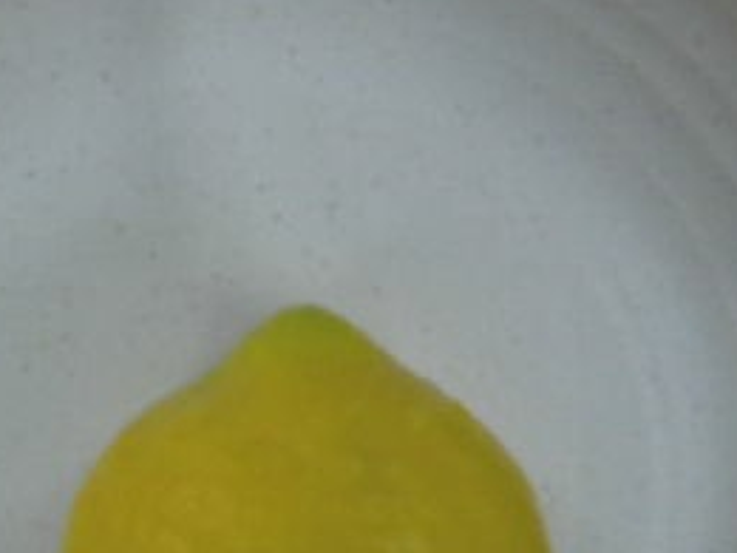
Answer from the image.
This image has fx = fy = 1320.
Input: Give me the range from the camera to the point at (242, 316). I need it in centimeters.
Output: Approximately 17.8 centimeters.
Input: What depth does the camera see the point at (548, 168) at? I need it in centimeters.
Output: 18.1 centimeters or so.
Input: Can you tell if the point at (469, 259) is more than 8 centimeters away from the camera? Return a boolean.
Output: true
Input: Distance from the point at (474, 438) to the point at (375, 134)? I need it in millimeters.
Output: approx 43 millimeters
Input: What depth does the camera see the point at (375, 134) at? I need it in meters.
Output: The point at (375, 134) sits about 0.177 meters away.
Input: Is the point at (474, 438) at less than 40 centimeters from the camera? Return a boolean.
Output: true
